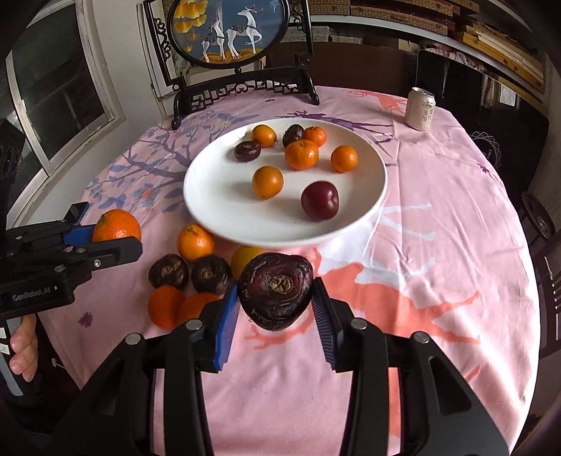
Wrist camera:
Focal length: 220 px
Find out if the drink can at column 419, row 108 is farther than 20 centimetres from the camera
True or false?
True
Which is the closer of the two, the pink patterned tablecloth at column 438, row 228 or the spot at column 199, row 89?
pink patterned tablecloth at column 438, row 228
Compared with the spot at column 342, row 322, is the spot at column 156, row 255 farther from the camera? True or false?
True
